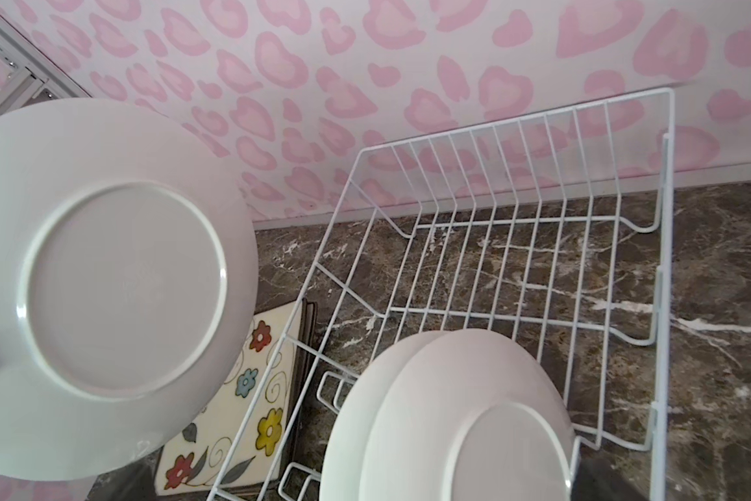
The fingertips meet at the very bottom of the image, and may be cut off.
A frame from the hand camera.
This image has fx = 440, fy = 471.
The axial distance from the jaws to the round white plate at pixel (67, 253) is 12 centimeters.
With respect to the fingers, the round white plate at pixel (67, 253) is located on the left.
